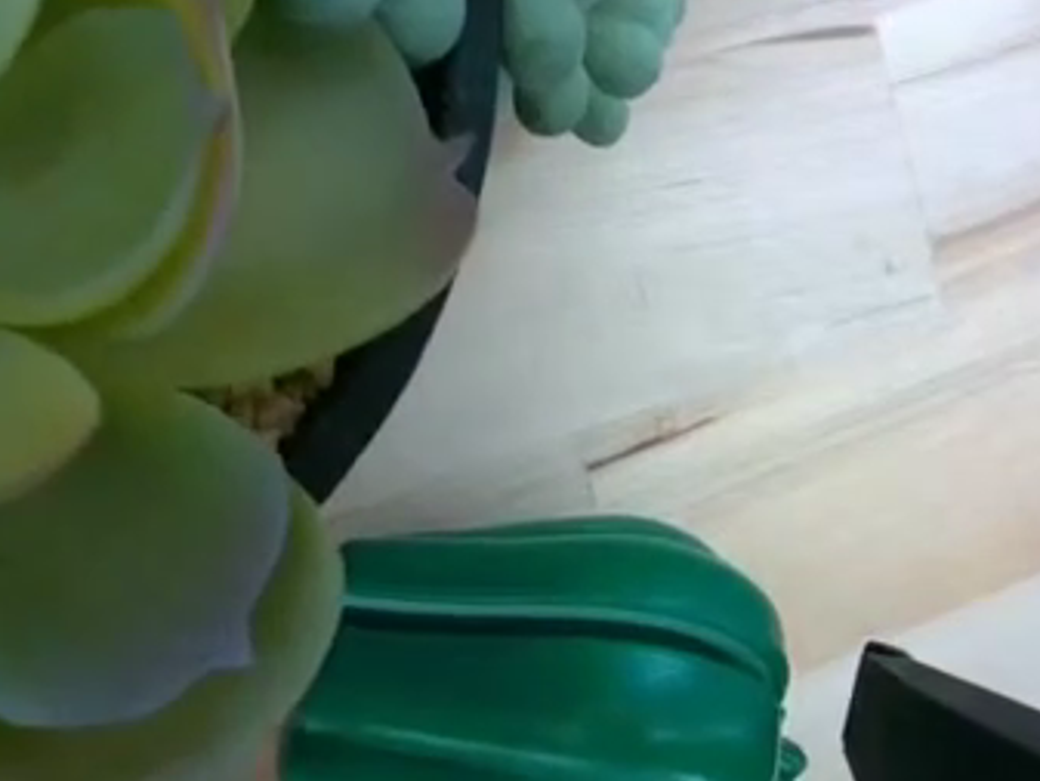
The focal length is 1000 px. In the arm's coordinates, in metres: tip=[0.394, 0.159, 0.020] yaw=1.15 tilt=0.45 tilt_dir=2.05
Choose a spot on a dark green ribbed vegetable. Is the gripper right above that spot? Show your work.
Dark green ribbed vegetable: at (544, 745)
Where the gripper would land: (506, 700)
Offset right in the image ≈ -0.001 m
Offset up in the image ≈ -0.003 m
Image right, in the arm's axes = (cos(yaw), sin(yaw)) = (cos(1.15), sin(1.15)) = (0.408, 0.913)
Image up, in the arm's axes = (-sin(yaw), cos(yaw)) = (-0.913, 0.408)
Move = offset right × image right + offset up × image up = -0.001 × (0.408, 0.913) + (-0.003) × (-0.913, 0.408) = (0.002, -0.002) m
Target = tip + move = (0.394, 0.159) + (0.002, -0.002) = (0.396, 0.157) m
Distance to move = √(0.002² + (-0.002)²) = 0.003 m
Lined up (within 0.02 m)? 0.003 < 0.02, so yes
